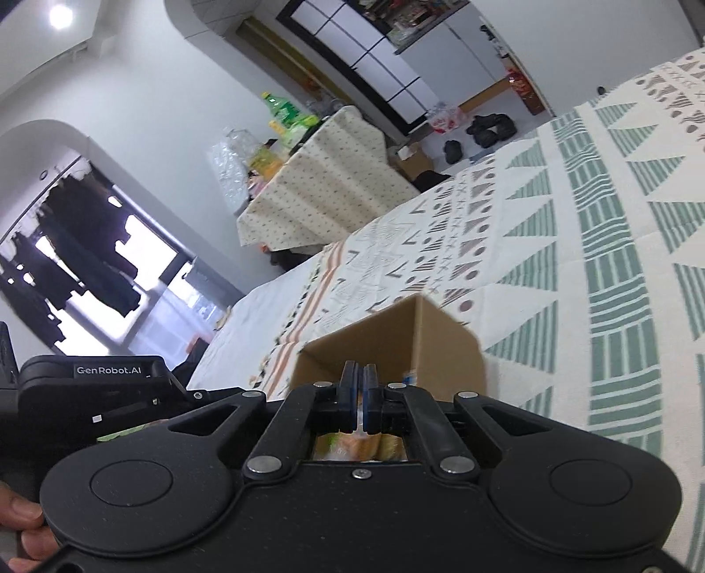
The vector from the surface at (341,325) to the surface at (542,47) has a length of 52.3 inches.
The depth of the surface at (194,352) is 94.1 inches.
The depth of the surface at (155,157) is 56.3 inches.
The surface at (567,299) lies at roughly 9.2 inches from the camera.
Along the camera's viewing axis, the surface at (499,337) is 10.6 inches out.
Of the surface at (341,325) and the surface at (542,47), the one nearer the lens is the surface at (341,325).
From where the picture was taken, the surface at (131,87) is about 50.7 inches away.
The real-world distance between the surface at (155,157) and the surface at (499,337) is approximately 73.4 inches.
